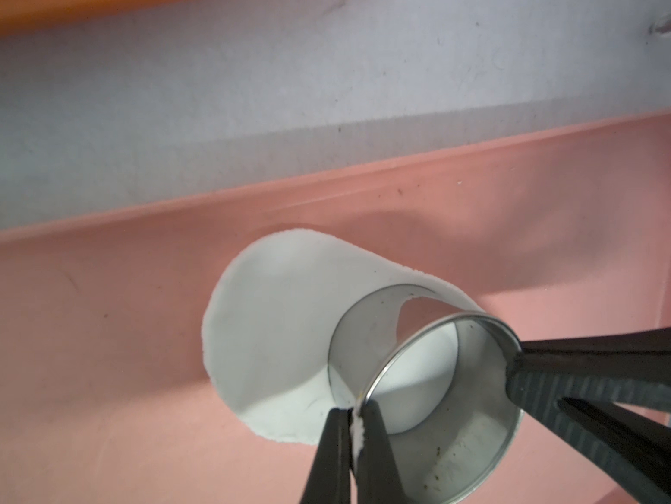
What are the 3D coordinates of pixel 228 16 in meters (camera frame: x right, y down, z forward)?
(-0.030, -0.061, 0.081)

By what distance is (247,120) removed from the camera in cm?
8.8

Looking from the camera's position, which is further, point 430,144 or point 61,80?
point 430,144

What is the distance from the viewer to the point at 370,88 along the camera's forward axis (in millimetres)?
98

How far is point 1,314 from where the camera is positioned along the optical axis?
3.03 inches

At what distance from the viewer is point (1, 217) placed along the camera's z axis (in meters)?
0.073

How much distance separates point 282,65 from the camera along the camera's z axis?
8.8cm

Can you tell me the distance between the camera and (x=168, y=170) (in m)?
0.084

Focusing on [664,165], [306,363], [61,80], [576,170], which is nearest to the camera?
[61,80]

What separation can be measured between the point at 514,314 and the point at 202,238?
148 mm

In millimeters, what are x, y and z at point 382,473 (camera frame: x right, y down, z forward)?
(11, 47, 66)

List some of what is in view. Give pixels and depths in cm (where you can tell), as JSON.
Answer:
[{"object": "pink mat", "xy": [89, 352], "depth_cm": 8.6}, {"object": "steel ring", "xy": [470, 443]}]

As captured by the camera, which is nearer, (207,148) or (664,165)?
(207,148)

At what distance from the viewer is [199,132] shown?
0.277 ft

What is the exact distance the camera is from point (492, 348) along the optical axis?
0.354ft

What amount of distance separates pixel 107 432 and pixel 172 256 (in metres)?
0.058

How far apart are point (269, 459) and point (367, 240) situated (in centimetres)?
9.1

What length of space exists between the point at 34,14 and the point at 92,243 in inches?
2.00
